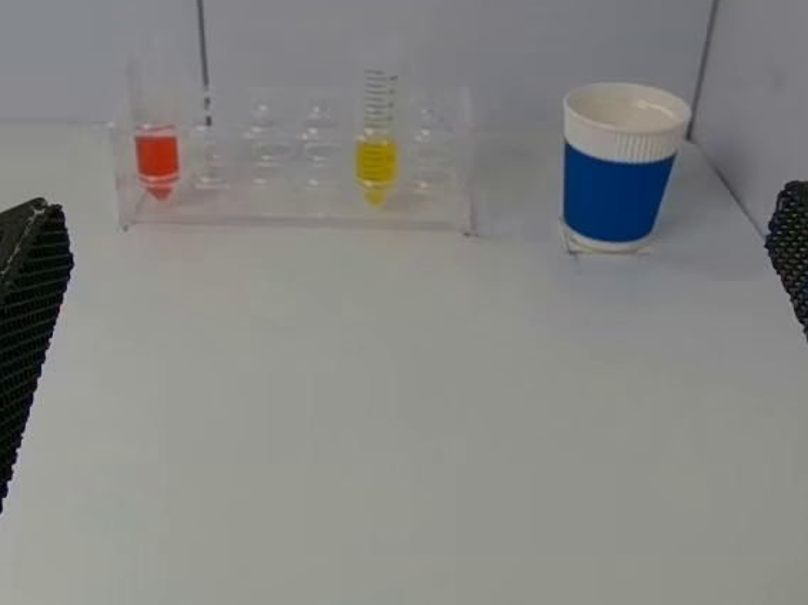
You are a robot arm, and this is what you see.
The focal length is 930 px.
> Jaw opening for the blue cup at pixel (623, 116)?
6.3 cm
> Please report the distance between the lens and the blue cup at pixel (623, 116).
59.3 cm
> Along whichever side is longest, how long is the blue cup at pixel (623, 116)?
10.9 cm
